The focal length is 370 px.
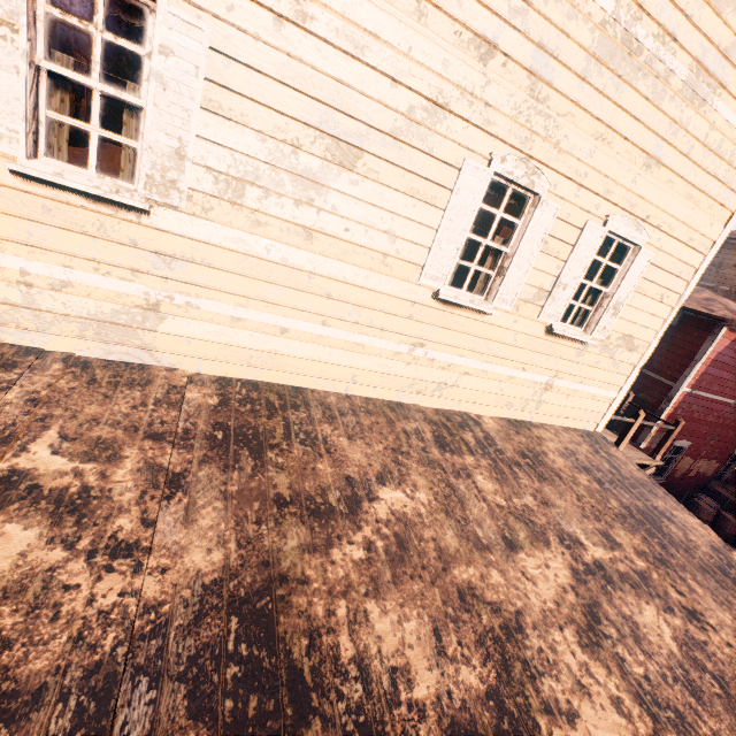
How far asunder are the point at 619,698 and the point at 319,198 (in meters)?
4.80

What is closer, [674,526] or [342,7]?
[342,7]

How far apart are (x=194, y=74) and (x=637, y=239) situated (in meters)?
5.60

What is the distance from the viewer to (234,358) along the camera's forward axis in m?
4.12

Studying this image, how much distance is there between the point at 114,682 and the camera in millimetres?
1784

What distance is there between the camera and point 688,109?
454 centimetres

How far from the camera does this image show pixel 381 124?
3.56m

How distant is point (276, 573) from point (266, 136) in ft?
11.8

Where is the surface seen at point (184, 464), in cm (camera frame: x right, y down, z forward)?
(-150, 78, 300)

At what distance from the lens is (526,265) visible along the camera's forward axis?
4723 mm

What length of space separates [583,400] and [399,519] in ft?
15.4

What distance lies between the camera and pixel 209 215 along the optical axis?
3449 mm

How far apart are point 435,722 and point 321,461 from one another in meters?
2.02

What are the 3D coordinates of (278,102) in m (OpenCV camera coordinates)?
(-0.78, -2.33, 3.24)

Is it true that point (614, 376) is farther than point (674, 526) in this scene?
Yes

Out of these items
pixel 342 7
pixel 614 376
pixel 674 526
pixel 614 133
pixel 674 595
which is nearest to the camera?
pixel 342 7

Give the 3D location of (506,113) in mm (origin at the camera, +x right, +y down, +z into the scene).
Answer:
(1457, -2678, 3869)

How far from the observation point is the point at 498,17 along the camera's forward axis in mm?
3482

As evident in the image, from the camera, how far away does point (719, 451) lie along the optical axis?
13188 millimetres

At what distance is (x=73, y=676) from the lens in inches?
68.8

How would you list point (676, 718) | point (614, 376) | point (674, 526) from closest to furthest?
point (676, 718)
point (674, 526)
point (614, 376)

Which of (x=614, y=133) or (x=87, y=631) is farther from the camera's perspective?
(x=614, y=133)

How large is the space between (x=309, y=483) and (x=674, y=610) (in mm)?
3787
